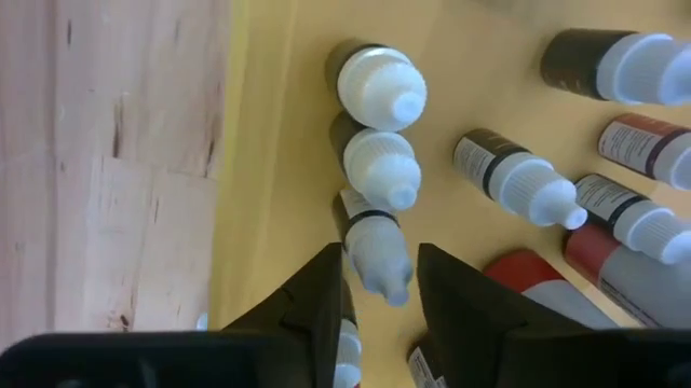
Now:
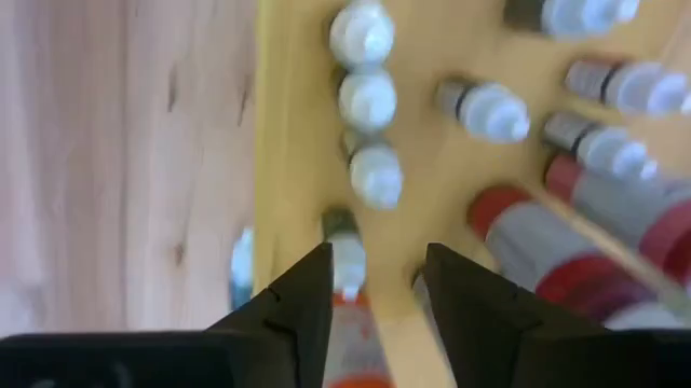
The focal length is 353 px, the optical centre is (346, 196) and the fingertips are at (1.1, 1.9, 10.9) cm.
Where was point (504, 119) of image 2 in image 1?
[556, 204]
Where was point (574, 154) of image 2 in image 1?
[608, 228]
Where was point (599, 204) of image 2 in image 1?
[635, 288]
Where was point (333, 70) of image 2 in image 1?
[336, 117]
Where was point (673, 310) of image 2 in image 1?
out of view
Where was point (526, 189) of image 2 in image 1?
[545, 257]
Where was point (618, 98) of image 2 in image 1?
[670, 179]
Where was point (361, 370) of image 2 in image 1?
out of view
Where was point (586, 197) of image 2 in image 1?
[619, 277]
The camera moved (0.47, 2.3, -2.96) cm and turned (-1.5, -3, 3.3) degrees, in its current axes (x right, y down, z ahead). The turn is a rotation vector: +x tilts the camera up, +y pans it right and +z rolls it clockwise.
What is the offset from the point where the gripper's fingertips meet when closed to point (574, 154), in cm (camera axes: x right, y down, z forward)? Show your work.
In image 1: (608, 228)
Lens distortion: small
Corrected for the turn = (608, 228) rotated by (1.5, 3, -3.3) degrees = (639, 204)
Disparity in x = 639 - 574 = 65 px
Pixels from centre = 639 - 346 = 293 px
Depth = (focal length * move right - pixels from centre * move ahead) / disparity = (353 * 0.47 - 293 * (-2.96)) / 65 = (165.91 - (-867.28)) / 65 = 1033.19 / 65 = 15.9 cm
Right of the camera ≈ 10.5 cm
Down from the camera ≈ -1.9 cm
From the fingertips = (right, down, depth) - fingertips = (10.5, -1.9, 15.9) - (1.1, 1.9, 10.9) = (9.4, -3.8, 5.0) cm
Between the fingers? no
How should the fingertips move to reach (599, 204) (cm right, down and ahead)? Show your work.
In image 1: (635, 288)
Lens distortion: small
Corrected for the turn = (635, 288) rotated by (1.5, 3, -3.3) degrees = (670, 264)
Disparity in x = 670 - 599 = 71 px
Pixels from centre = 670 - 346 = 324 px
Depth = (focal length * move right - pixels from centre * move ahead) / disparity = (353 * 0.47 - 324 * (-2.96)) / 71 = (165.91 - (-959.04)) / 71 = 1124.95 / 71 = 15.8 cm
Right of the camera ≈ 11.5 cm
Down from the camera ≈ 0.4 cm
From the fingertips = (right, down, depth) - fingertips = (11.5, 0.4, 15.8) - (1.1, 1.9, 10.9) = (10.4, -1.5, 4.9) cm
Between the fingers? no
